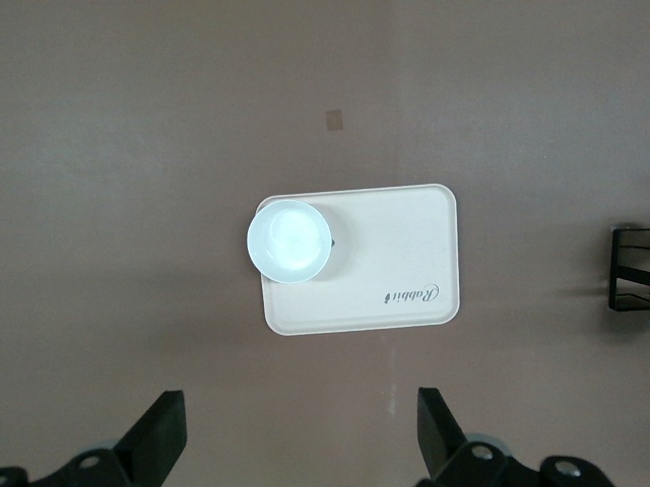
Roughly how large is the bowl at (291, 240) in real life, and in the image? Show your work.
True size: about 12.1 cm
Edges: (247, 241), (332, 241)
Apparent size = 332 - 247 = 85 px
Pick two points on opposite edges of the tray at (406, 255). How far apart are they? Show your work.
True size: about 22.2 cm
Edges: (354, 189), (365, 330)
Apparent size = sqrt((365 - 354)^2 + (330 - 189)^2) = 141 px
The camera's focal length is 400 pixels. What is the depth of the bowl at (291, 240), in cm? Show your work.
Depth = focal length * true size / apparent size = 400 * 12.1 / 85 = 56.9 cm
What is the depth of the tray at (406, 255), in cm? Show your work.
Depth = focal length * true size / apparent size = 400 * 22.2 / 141 = 63.0 cm
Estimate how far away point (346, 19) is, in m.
0.569
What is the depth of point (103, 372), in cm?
63.5
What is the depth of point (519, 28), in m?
0.571
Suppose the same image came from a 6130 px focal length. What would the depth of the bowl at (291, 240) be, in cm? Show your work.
Depth = focal length * true size / apparent size = 6130 * 12.1 / 85 = 872.6 cm
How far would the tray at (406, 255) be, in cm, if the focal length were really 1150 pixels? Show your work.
Depth = focal length * true size / apparent size = 1150 * 22.2 / 141 = 181.1 cm
